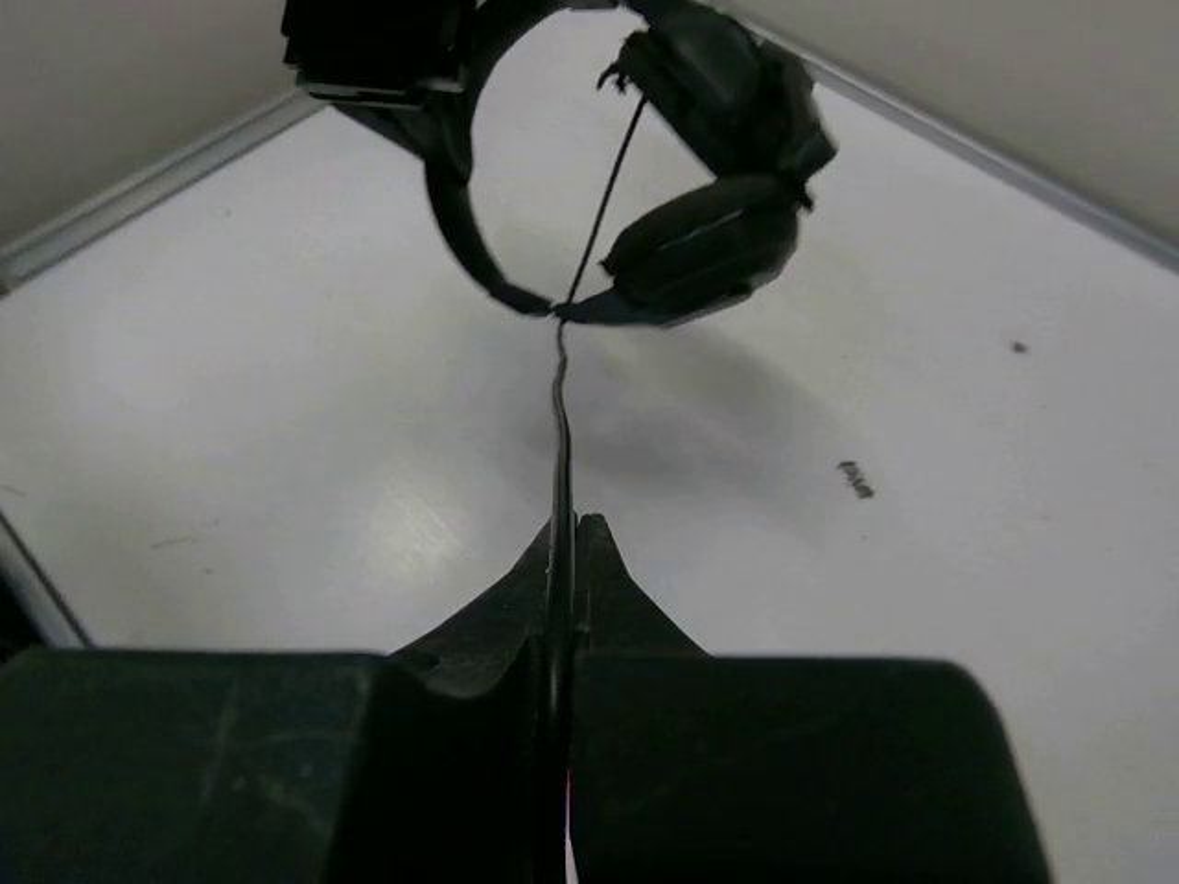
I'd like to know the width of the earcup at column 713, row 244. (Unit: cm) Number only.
5.2

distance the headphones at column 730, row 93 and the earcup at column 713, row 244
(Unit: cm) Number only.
6.5

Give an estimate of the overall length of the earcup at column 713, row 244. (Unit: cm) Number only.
8.8

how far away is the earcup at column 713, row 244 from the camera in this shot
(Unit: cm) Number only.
31.4

